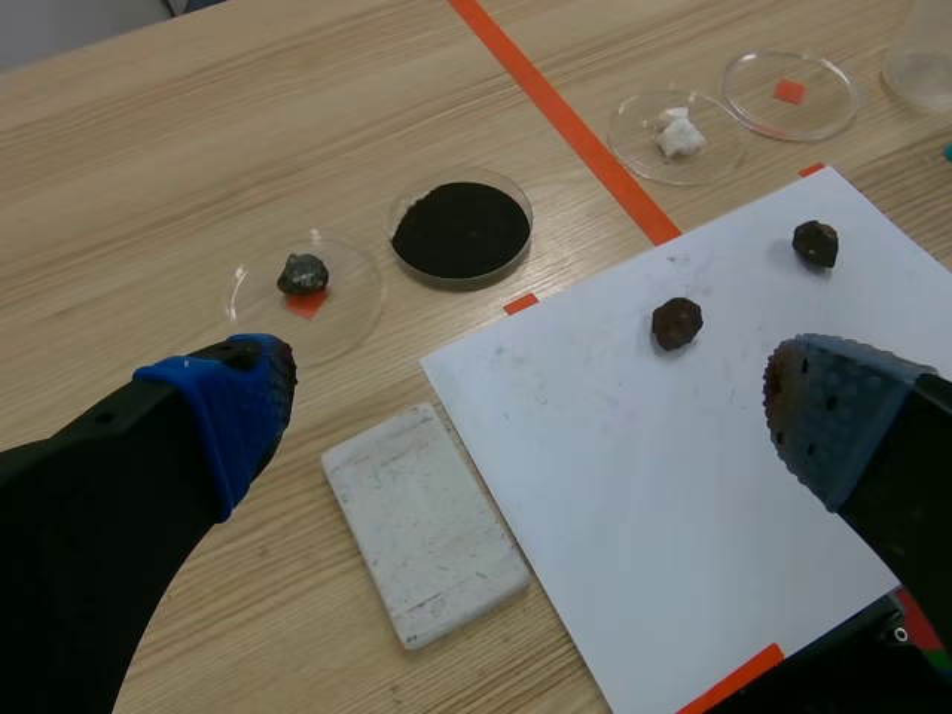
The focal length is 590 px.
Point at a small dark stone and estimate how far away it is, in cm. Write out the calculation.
Location: (676, 320)
Edge pixels: (654, 334), (700, 311)
Span in pixels = √((700 - 654)² + (334 - 311)²) = 51 px
Physical span ≈ 2.7 cm
Depth = focal length · physical span / span in pixels = 590 · 2.7 / 51 = 31.2 cm
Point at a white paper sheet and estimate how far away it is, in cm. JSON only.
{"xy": [682, 554], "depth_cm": 27.0}
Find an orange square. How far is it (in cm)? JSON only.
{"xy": [789, 89], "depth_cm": 41.3}
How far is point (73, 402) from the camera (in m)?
0.32
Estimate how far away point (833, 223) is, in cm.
35.7
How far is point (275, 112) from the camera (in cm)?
42.3
